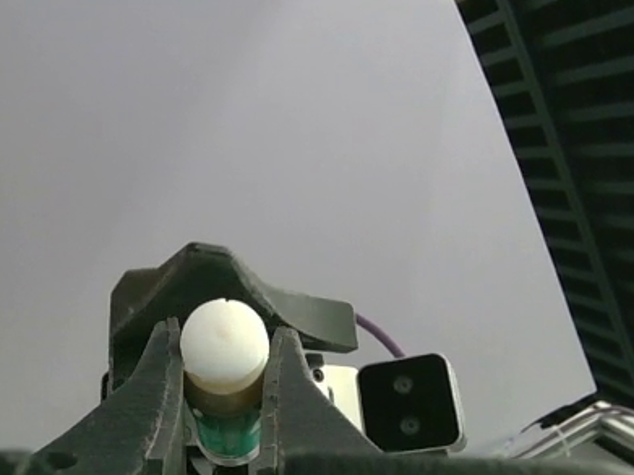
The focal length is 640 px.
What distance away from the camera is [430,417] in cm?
27.9

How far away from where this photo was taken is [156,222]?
79.1cm

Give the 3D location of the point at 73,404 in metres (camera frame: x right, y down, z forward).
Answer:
(-0.314, 0.216, 0.790)

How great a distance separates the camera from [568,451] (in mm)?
902

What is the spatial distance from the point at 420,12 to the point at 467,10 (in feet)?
6.993

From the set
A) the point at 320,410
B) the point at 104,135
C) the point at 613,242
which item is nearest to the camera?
the point at 320,410

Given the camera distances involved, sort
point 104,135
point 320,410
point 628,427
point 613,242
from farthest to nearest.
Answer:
point 613,242 → point 628,427 → point 104,135 → point 320,410

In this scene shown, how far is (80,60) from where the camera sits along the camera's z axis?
753 mm

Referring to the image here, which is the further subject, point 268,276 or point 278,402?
point 268,276

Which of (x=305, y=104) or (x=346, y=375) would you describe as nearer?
(x=346, y=375)

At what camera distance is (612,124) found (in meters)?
2.504

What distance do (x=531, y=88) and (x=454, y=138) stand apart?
1.960 meters

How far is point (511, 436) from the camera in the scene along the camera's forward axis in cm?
92.4

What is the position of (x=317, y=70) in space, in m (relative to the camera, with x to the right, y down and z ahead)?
(-0.001, -0.212, 0.818)

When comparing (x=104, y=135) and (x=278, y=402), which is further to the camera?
(x=104, y=135)

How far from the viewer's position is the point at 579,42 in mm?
2429

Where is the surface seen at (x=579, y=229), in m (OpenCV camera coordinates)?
(1.122, -0.033, 2.823)

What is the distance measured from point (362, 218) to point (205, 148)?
0.224 meters

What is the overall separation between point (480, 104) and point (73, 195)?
540mm

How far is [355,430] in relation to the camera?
8.2cm

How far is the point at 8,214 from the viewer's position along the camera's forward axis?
749 mm

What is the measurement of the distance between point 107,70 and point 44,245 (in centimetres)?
22.9

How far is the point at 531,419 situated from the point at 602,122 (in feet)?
6.330
